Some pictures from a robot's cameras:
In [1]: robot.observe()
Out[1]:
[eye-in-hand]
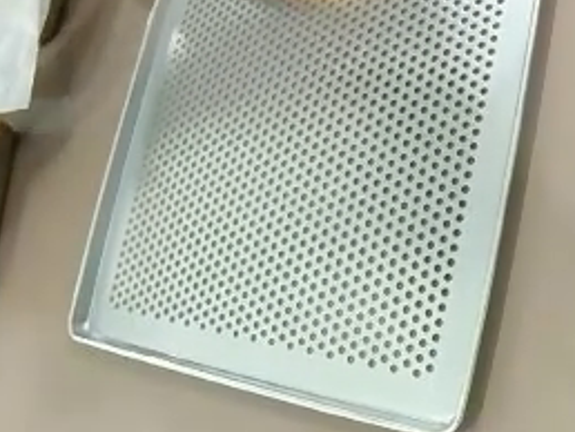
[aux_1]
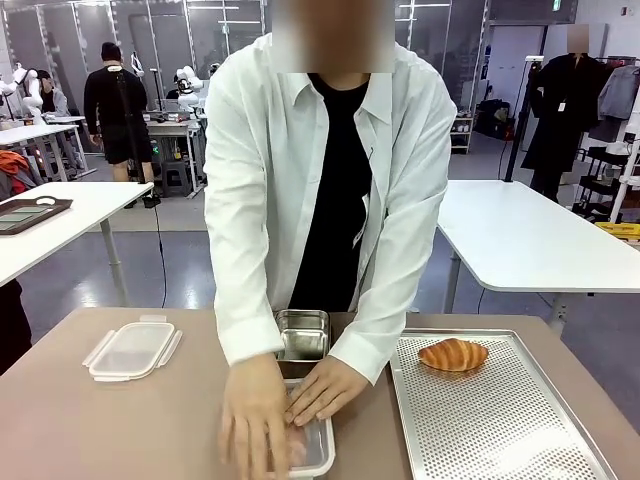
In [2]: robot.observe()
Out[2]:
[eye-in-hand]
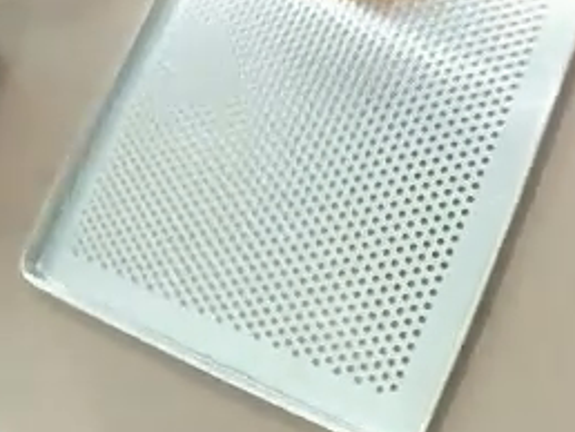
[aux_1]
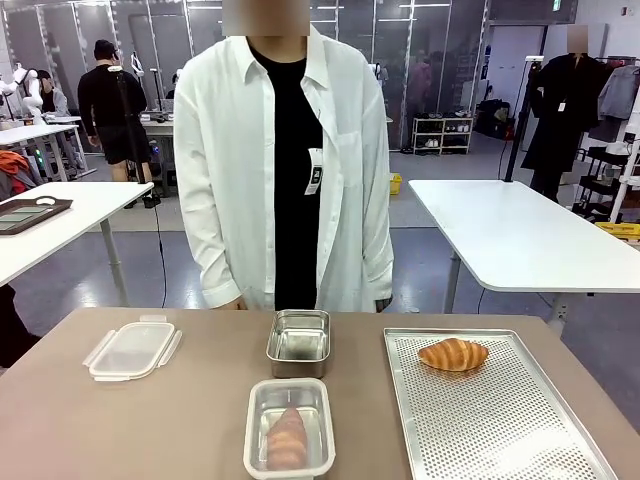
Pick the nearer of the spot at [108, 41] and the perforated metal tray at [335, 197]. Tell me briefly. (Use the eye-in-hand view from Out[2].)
I'd say the perforated metal tray at [335, 197].
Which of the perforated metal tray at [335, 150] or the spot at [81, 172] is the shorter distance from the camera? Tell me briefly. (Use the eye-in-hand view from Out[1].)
Looks like the perforated metal tray at [335, 150].
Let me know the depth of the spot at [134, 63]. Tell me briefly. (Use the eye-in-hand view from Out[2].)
The camera is 58.1 cm from the spot at [134, 63].
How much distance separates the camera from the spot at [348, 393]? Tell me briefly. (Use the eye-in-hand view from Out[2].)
Its depth is about 44.4 cm.
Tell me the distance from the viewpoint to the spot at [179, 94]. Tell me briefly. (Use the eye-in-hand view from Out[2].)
Close to 55.6 cm.
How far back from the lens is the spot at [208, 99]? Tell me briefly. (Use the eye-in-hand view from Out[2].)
It's 54.4 cm away.
